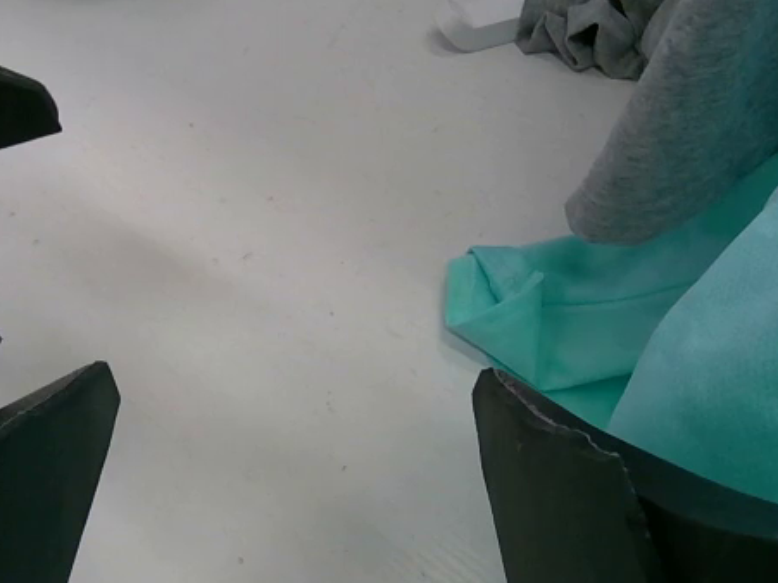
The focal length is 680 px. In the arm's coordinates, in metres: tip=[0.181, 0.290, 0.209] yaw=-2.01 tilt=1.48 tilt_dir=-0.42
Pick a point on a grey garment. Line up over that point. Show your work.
Grey garment: pixel (763, 57)
Spot straight below the gripper: (368, 577)
Error right in the picture ~ 0.151 m
Error up in the picture ~ 0.128 m
Picture right, in the arm's axes = (cos(yaw), sin(yaw)) = (cos(-2.01), sin(-2.01)) = (-0.425, -0.905)
Picture up, in the arm's axes = (-sin(yaw), cos(yaw)) = (0.905, -0.425)
Move = error right * picture right + error up * picture up = 0.151 * (-0.425, -0.905) + 0.128 * (0.905, -0.425) = (0.052, -0.191) m
Target = tip + move = (0.181, 0.290) + (0.052, -0.191) = (0.233, 0.099) m
Length of the move = sqrt(0.052**2 + (-0.191)**2) = 0.198 m
Lined up before moving (within 0.02 m)? 0.198 >= 0.02, so no
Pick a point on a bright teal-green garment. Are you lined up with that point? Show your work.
Bright teal-green garment: pixel (564, 313)
Spot straight below the gripper: (368, 577)
Error right in the picture ~ 0.107 m
Error up in the picture ~ 0.127 m
Picture right, in the arm's axes = (cos(yaw), sin(yaw)) = (cos(-2.01), sin(-2.01)) = (-0.425, -0.905)
Picture up, in the arm's axes = (-sin(yaw), cos(yaw)) = (0.905, -0.425)
Move = error right * picture right + error up * picture up = 0.107 * (-0.425, -0.905) + 0.127 * (0.905, -0.425) = (0.069, -0.151) m
Target = tip + move = (0.181, 0.290) + (0.069, -0.151) = (0.250, 0.139) m
Length of the move = sqrt(0.069**2 + (-0.151)**2) = 0.166 m
Lined up (within 0.02 m)? 0.166 >= 0.02, so no
